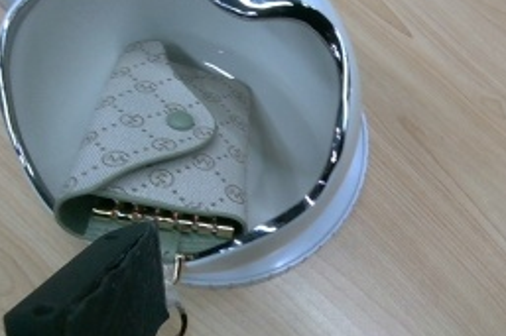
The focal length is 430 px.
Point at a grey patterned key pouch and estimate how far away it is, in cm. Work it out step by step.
Position in the image: (160, 164)
Endpoints: (89, 127), (245, 189)
Size in the image = √((245 − 89)² + (189 − 127)²) = 168 px
True size ≈ 6.0 cm
Distance = focal length × true size ÷ size in the image = 430 × 6.0 ÷ 168 = 15.4 cm
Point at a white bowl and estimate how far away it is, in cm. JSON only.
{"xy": [276, 16], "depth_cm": 13.7}
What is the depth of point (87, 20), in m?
0.183
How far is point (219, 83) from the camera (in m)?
0.211
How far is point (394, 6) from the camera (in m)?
0.293
